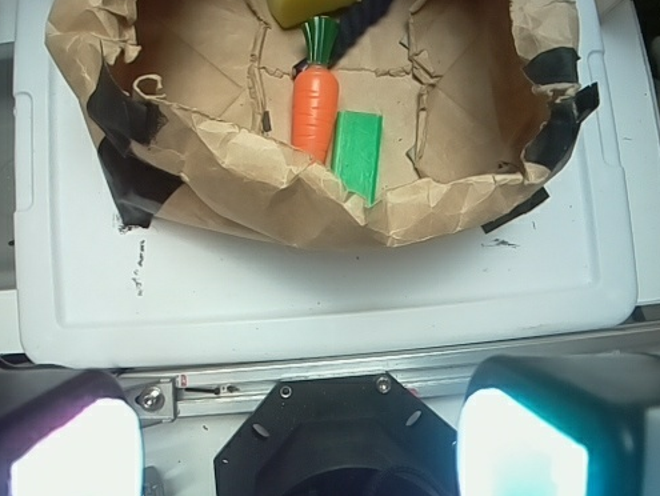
(1) distance from camera to pixel <362, 214> (m)? Roughly is fine. Format: JSON
Solution: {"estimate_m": 0.18}
(2) From this vantage point, how far off is the carrot at <315, 111> (m)? Roughly is fine. Format: JSON
Solution: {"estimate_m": 0.27}
(3) Is pixel <288, 302> less than 0.4 meters from the camera? Format: JSON
Solution: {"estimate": true}
(4) Which has the lower depth value, pixel <344, 108> or pixel <398, 224>? Format: JSON
Solution: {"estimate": "pixel <398, 224>"}
(5) Can you measure pixel <398, 224> to the carrot at <315, 111> (m)? Roughly is fine. Format: JSON
Solution: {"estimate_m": 0.12}
(6) Can you tell how far pixel <420, 30> is from the camera (m)? Roughly is fine. Format: JSON
Solution: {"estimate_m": 0.29}
(7) What is the depth value of pixel <291, 300> (m)? Roughly is fine. Format: JSON
Solution: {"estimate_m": 0.29}
